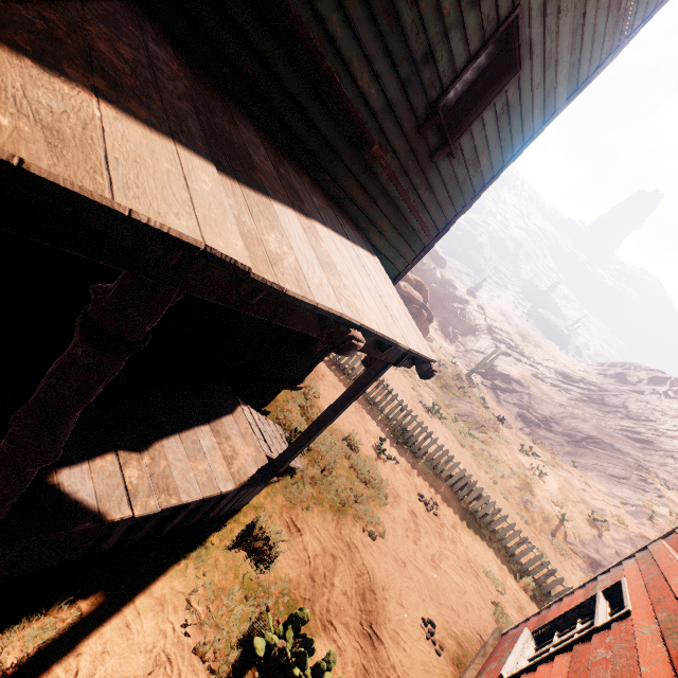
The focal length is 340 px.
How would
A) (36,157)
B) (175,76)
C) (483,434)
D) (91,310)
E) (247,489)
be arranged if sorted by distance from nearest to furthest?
(36,157)
(91,310)
(175,76)
(247,489)
(483,434)

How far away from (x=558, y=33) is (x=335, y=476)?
325 inches

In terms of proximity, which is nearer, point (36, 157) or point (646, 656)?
point (36, 157)

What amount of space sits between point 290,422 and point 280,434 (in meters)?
1.04

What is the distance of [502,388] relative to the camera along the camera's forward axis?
43.0 meters

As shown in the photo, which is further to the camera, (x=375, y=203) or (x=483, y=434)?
(x=483, y=434)

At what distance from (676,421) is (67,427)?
58.4 meters

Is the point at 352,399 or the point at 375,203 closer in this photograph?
the point at 352,399

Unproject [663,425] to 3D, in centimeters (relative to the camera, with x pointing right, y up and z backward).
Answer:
(3861, -1027, -4031)

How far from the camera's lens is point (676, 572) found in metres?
3.40

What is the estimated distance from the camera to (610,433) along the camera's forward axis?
36.3 meters

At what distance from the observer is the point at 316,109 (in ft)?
11.2

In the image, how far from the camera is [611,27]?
496 centimetres

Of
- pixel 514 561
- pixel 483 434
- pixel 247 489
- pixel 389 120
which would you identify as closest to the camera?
pixel 389 120

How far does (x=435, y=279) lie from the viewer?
61938 mm

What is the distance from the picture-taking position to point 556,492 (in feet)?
57.8

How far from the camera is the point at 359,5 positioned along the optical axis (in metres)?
2.99

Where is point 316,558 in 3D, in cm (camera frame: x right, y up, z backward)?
(-36, -352, -542)

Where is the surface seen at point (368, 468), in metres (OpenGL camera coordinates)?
(0.75, -3.32, -8.67)

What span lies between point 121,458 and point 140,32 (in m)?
3.43

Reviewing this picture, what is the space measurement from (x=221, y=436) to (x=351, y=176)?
3.81 m

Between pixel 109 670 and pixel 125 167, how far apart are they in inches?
160

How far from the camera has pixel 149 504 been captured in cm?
325
